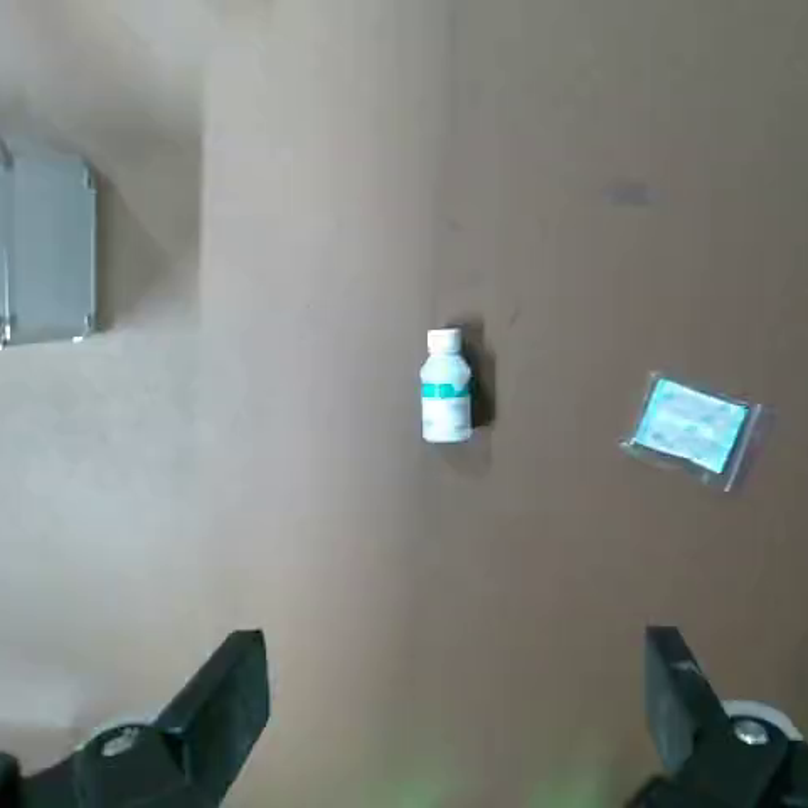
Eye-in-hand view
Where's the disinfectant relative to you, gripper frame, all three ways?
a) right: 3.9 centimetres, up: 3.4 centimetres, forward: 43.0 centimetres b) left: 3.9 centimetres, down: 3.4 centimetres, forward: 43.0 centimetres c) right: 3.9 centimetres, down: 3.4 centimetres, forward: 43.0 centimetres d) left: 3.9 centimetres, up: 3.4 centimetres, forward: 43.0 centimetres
d
